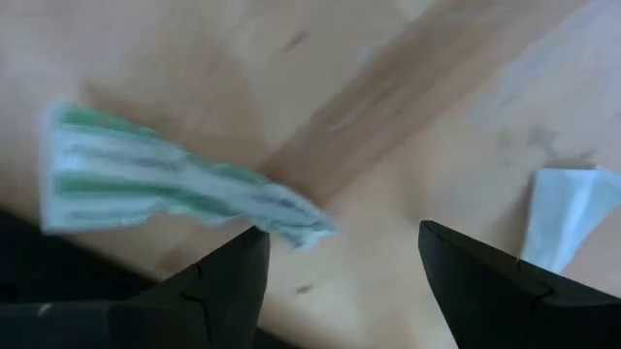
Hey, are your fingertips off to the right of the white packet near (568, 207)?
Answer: No
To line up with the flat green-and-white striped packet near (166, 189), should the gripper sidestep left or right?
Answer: Left
